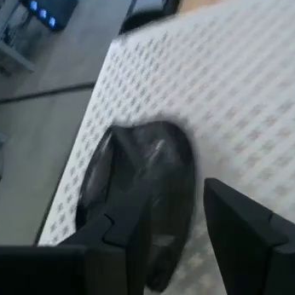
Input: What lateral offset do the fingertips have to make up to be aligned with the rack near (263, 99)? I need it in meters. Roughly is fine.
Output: Just about 0.05 meters right.
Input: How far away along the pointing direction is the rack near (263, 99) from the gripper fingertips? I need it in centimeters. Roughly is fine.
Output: 6 centimeters.
